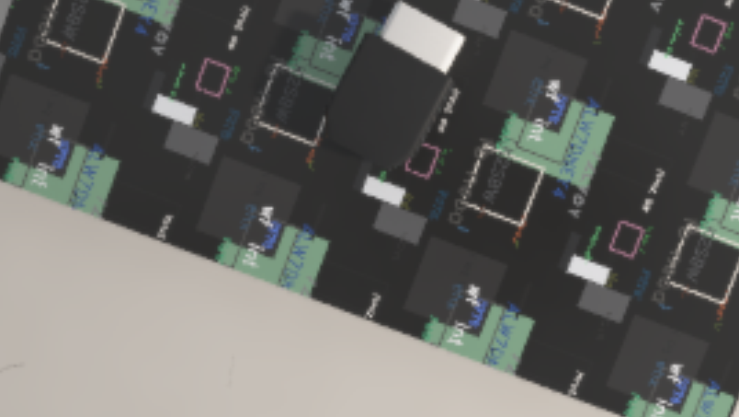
how far away is the spot at pixel (459,23) from the spot at pixel (67,153)
Use m. Roughly is fine. Just the number. -> 0.11
What's the depth of the plug at (392,86) in this frame? Use m. Roughly is fine. Just the number. -> 0.24
Would you say the spot at pixel (602,263) lies more than 0.1 m from where the camera is? -> yes
depth from camera for the spot at pixel (459,23)
Use m. Roughly is fine. Just the number. -> 0.24
From the camera's point of view, is the spot at pixel (67,153) more than 0.34 m away? -> no
What's the spatial distance between the spot at pixel (547,233) and the plug at (392,86)? Use m. Roughly is fine. Just the number. -> 0.06
What depth would a depth sensor at the camera report for the spot at pixel (547,233)? Use m. Roughly is fine. Just the number. -> 0.24
